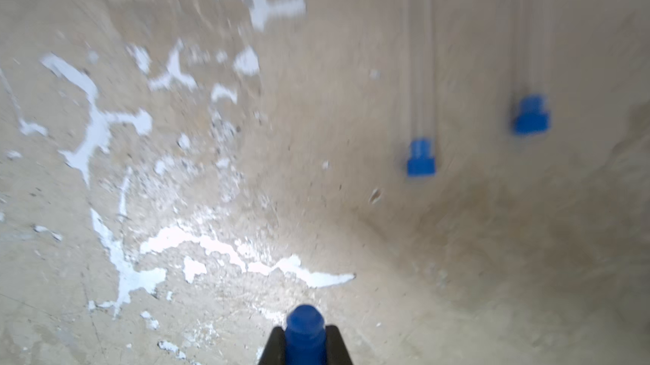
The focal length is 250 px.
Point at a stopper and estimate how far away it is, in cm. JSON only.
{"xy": [304, 353], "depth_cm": 8.2}
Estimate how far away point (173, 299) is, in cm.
17.1
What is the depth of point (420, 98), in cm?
15.8
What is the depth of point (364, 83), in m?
0.157
